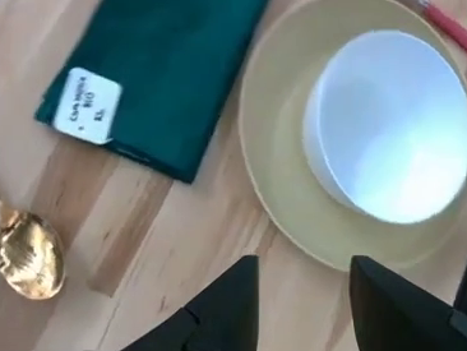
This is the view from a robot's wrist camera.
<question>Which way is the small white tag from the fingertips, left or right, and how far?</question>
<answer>Left: 145 millimetres.</answer>
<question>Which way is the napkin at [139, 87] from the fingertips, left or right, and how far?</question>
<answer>Left: 115 millimetres.</answer>
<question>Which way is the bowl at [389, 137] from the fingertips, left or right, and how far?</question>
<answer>Right: 101 millimetres.</answer>
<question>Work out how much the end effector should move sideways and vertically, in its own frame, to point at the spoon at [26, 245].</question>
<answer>Left: 179 millimetres; down: 65 millimetres.</answer>
